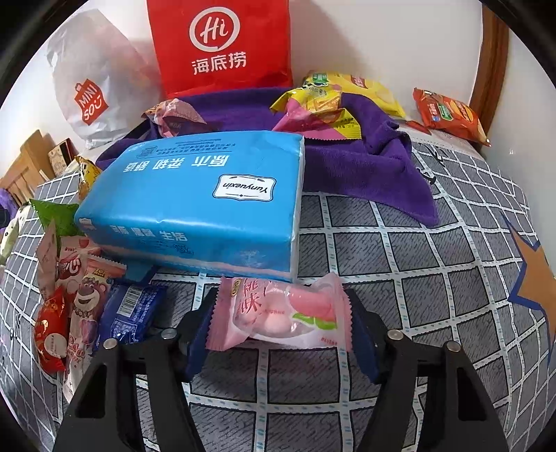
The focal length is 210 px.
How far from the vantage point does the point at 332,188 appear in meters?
0.170

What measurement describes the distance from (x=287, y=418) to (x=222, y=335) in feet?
0.183

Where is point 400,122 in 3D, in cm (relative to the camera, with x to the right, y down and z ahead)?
(20.1, -19.4, 28.8)

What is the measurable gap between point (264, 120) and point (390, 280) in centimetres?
24.7

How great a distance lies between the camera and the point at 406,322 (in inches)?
4.25

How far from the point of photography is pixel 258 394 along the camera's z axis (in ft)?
0.291

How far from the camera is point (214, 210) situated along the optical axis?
0.090m

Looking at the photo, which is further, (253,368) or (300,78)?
(300,78)

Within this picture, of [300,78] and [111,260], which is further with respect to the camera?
[300,78]

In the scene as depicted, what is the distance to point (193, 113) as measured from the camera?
0.716 ft

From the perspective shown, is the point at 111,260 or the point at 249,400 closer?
the point at 249,400

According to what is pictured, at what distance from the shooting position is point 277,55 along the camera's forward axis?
0.235 m

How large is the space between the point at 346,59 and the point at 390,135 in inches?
11.65

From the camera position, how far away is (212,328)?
89 millimetres

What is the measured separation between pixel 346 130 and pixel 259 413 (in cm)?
25.5

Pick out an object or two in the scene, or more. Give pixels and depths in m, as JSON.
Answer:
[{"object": "orange packet", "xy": [448, 115], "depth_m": 0.273}, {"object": "dark blue packet", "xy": [128, 312], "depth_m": 0.100}, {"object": "pink peach-print sweet packet", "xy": [288, 312], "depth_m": 0.093}, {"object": "yellow bag", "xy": [351, 90], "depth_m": 0.277}]

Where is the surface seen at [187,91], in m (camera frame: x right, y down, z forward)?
(-0.166, -0.254, 0.286)

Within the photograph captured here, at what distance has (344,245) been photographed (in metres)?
0.143
